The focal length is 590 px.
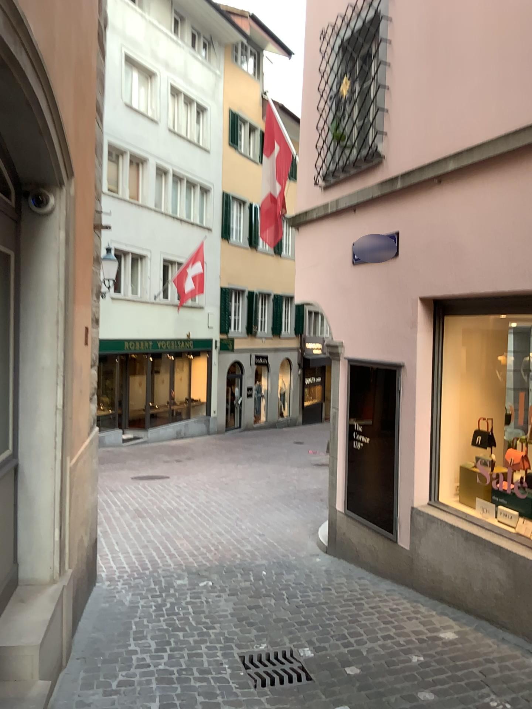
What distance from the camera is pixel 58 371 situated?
3508 millimetres

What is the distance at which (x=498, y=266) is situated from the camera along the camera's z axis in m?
4.12

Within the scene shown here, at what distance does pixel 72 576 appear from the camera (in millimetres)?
3643

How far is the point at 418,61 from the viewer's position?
194 inches

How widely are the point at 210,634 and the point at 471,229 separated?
342 centimetres

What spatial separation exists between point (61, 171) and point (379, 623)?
363 centimetres

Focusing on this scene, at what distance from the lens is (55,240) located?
135 inches

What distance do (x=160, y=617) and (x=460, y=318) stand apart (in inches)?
126

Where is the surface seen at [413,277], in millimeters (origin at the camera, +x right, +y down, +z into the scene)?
(1228, -636, 4992)

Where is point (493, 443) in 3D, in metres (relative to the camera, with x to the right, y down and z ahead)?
(1.72, 0.69, 4.52)

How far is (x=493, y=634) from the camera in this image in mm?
3959

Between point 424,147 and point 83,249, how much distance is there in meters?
2.88

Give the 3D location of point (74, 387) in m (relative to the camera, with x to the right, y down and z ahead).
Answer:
(-1.18, 0.22, 3.65)

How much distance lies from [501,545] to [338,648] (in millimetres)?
1322

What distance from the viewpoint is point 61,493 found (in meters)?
3.52

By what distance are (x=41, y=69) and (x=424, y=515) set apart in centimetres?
406

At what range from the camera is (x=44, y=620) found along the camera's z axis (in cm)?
302

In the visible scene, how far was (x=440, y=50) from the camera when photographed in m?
4.64
